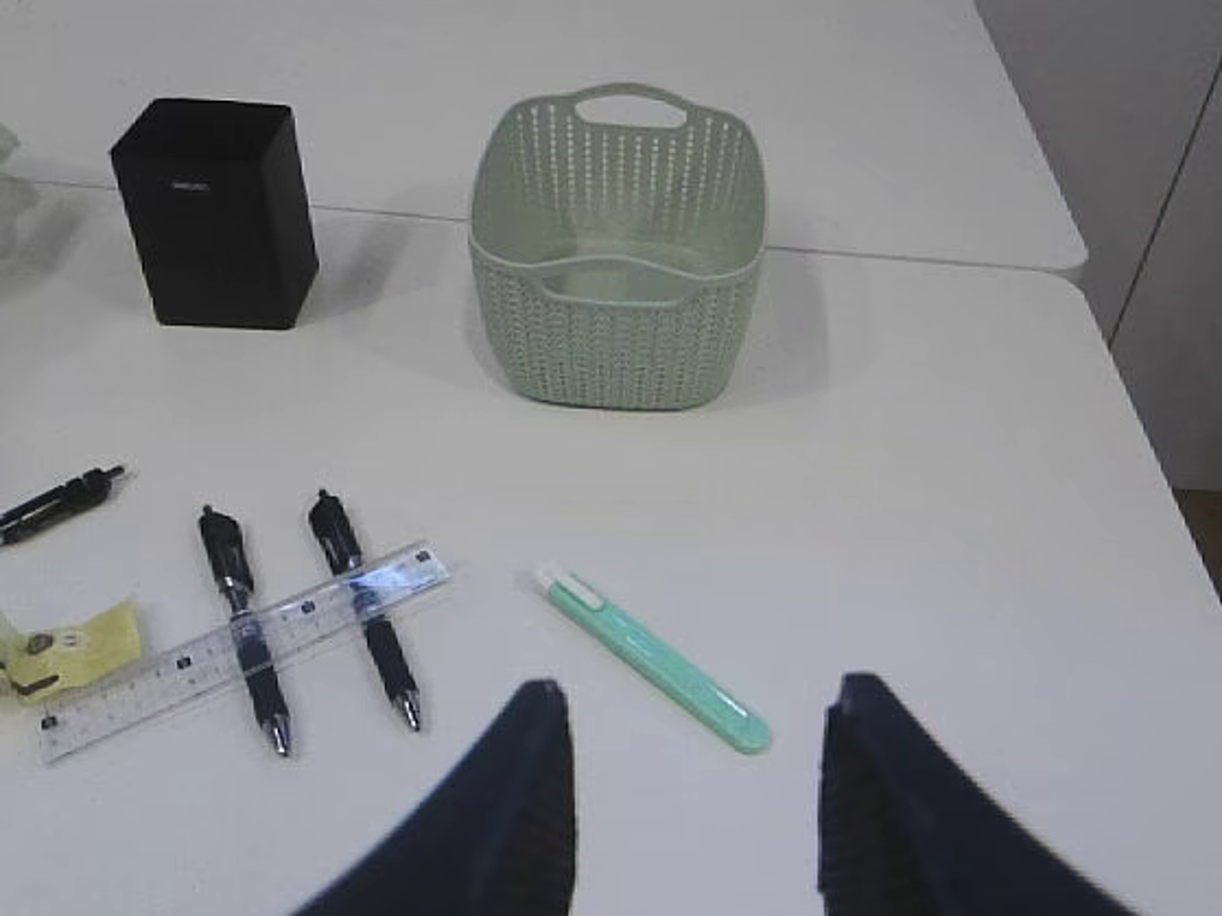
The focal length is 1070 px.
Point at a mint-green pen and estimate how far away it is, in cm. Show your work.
Location: (571, 595)
Opposite edges: (539, 568), (767, 748)
Apparent size = √((767 − 539)² + (748 − 568)²) = 290 px
Physical size ≈ 12.9 cm
Depth = focal length × physical size / apparent size = 1070 × 12.9 / 290 = 47.6 cm
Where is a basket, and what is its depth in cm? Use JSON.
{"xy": [615, 230], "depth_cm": 71.2}
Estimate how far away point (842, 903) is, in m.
0.108
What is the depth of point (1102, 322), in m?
1.498
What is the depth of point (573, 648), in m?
0.458
